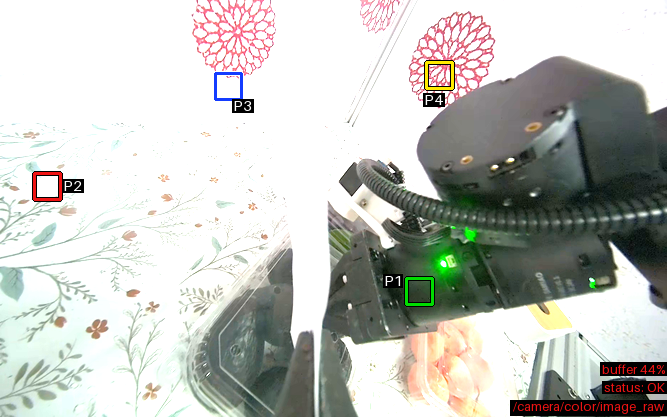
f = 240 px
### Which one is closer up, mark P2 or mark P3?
Between mark P2 and mark P3, the one that comes first in depth is mark P2.

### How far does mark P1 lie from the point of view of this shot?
From the lens, mark P1 is about 6.4 in away.

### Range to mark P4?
Along the camera's viewing axis, mark P4 is 26.7 in out.

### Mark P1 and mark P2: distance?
Mark P2 lies at a distance from mark P1 of about 17.1 in.

